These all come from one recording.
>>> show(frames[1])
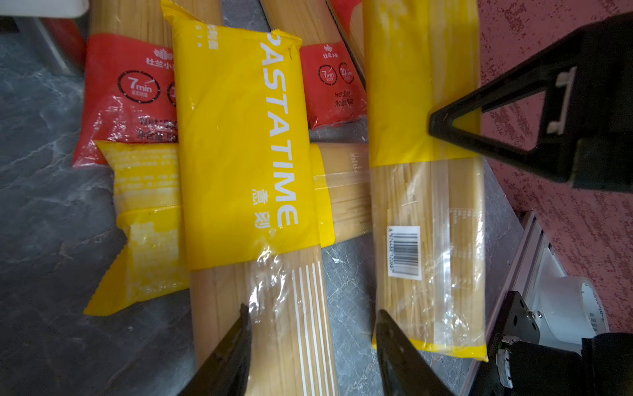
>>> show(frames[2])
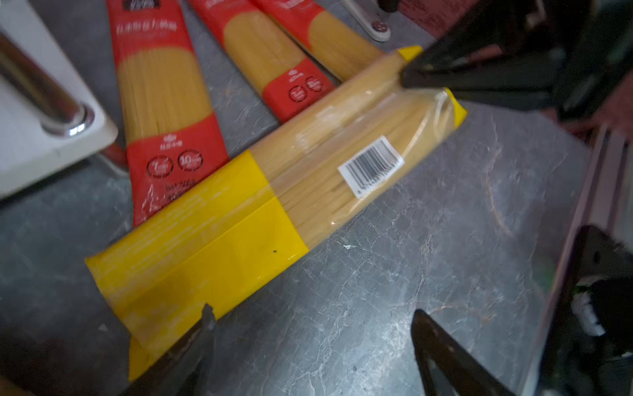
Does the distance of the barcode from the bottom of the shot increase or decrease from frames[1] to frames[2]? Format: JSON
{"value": "increase"}

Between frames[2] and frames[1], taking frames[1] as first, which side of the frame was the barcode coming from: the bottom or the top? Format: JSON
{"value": "the bottom"}

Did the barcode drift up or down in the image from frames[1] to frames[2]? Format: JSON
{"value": "up"}

